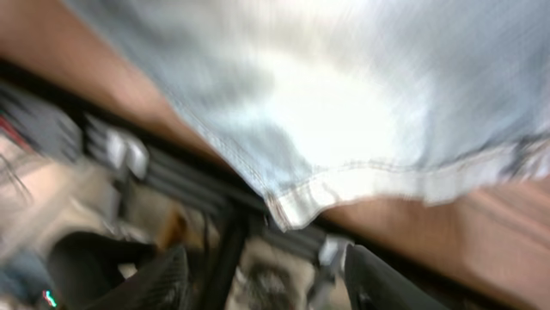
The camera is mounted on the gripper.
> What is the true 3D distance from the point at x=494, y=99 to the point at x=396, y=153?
2.5 inches
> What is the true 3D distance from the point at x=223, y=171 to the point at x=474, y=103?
7.6 inches
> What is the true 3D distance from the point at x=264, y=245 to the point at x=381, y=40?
9.3 inches
